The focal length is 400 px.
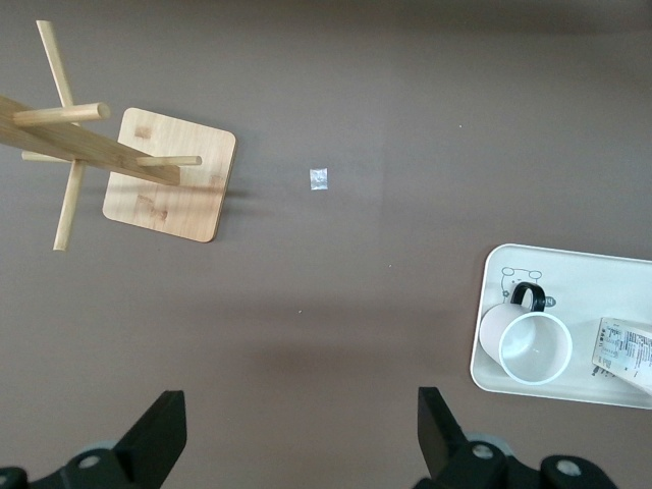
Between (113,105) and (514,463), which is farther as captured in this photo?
(113,105)

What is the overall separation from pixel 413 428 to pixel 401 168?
15.13 inches

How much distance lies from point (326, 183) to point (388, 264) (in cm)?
14.6

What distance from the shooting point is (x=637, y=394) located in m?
0.59

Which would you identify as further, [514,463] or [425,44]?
[425,44]

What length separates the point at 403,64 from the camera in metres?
0.56

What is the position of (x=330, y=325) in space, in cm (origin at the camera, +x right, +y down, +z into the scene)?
(0.2, 11.2, 57.7)

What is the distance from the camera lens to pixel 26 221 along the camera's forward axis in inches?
22.19

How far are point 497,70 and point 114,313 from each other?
0.65 meters

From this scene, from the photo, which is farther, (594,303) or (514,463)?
(594,303)

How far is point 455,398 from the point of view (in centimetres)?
58.5

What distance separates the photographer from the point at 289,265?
0.57 meters

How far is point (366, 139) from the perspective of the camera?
1.845ft

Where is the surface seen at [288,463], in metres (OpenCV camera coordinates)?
(-0.060, 0.321, 0.588)

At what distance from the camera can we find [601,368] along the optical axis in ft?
1.91

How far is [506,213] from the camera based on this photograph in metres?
0.57

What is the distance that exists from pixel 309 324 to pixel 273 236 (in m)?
0.14
